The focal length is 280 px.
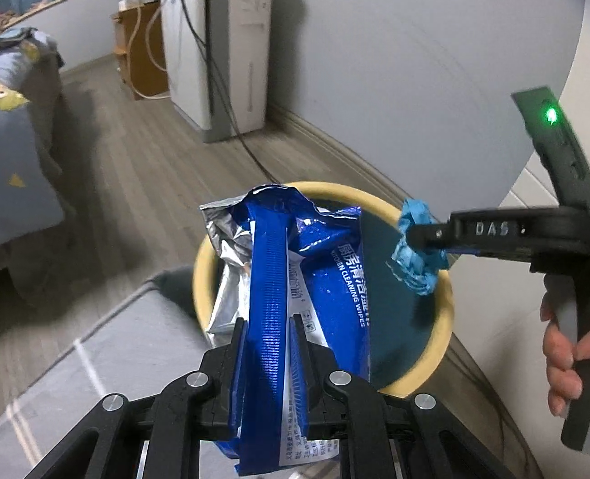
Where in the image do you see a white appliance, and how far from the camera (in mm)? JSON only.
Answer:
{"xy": [220, 58], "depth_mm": 656}

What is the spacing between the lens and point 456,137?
1.605 ft

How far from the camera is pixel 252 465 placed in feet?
0.263

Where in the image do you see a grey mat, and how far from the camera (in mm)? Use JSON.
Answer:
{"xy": [65, 388], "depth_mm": 170}

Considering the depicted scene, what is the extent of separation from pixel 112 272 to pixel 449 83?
32.06 inches

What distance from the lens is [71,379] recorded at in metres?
0.177

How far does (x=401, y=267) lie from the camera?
22.0 cm

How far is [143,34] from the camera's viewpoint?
0.866 m

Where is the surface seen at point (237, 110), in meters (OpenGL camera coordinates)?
(-0.179, 0.421, -0.825)

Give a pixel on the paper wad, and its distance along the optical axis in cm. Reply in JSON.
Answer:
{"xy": [418, 269], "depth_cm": 20.9}

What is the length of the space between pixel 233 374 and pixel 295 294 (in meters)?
0.062

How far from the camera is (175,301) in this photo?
0.879 ft

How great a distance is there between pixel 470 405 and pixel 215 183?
818 millimetres

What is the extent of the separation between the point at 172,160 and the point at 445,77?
766 millimetres

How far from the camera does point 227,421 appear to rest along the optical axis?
58mm

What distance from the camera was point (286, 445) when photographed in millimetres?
85

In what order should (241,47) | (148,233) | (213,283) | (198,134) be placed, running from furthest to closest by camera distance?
(198,134) → (241,47) → (148,233) → (213,283)

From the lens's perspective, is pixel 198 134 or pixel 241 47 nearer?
pixel 241 47

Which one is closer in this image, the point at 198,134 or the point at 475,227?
the point at 475,227

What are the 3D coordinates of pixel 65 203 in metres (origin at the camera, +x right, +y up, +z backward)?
(-0.529, 0.094, -0.484)
